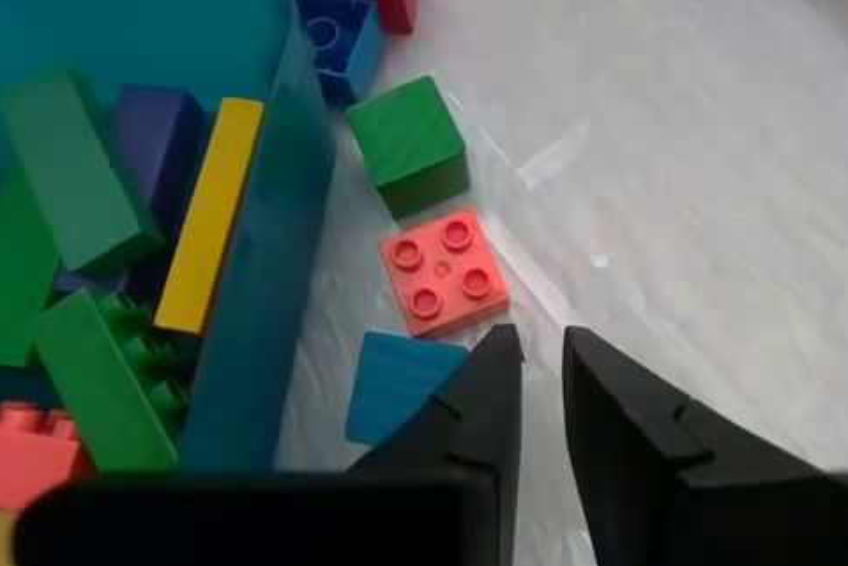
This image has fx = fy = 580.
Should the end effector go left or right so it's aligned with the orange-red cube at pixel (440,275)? left
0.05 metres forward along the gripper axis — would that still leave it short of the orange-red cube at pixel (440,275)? yes
